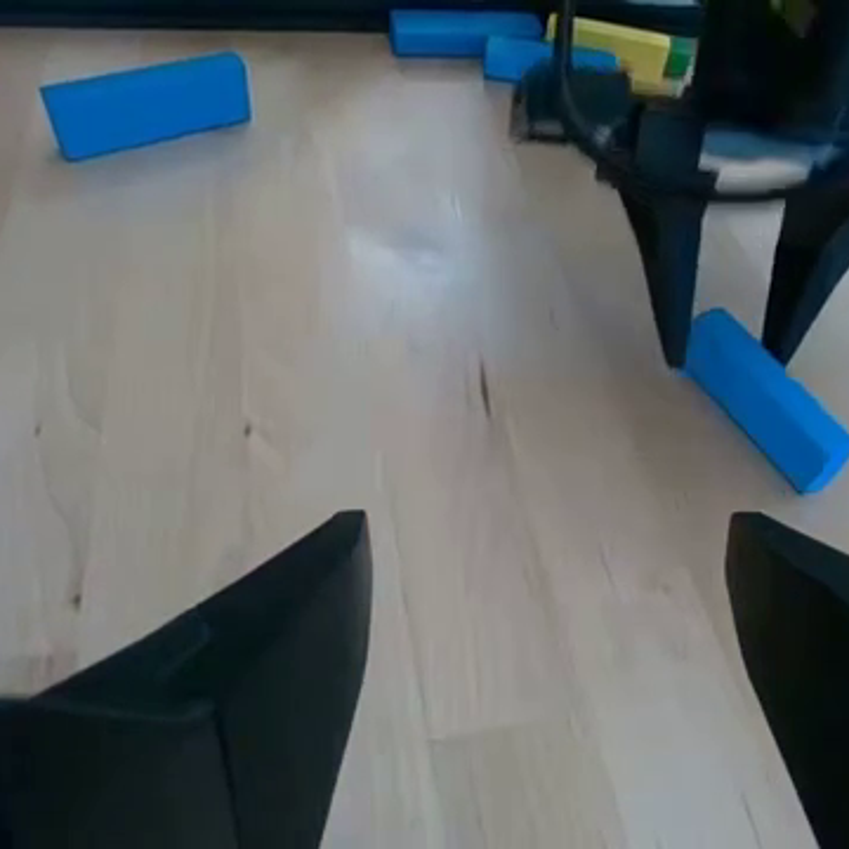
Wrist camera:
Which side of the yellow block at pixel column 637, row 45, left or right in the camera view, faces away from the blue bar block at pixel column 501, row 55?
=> right
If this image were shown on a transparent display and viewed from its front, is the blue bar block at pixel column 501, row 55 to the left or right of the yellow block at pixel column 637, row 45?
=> left
